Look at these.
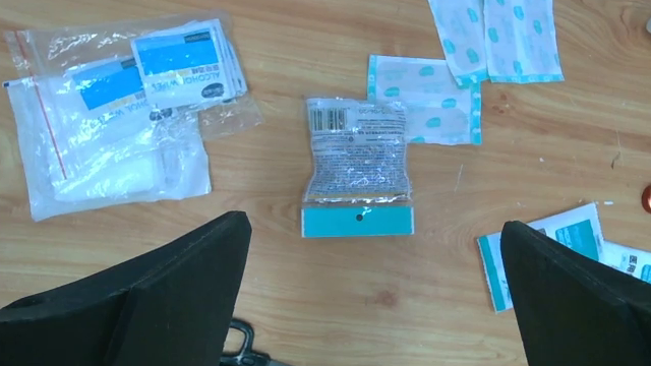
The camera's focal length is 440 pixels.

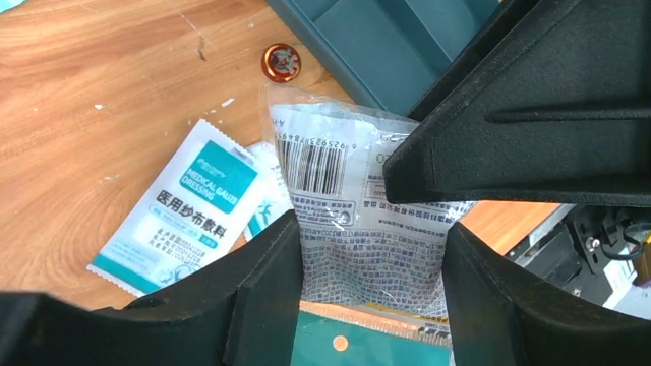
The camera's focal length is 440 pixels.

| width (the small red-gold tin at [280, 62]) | 2.5 centimeters |
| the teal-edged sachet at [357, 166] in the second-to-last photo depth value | 30.4 centimeters |
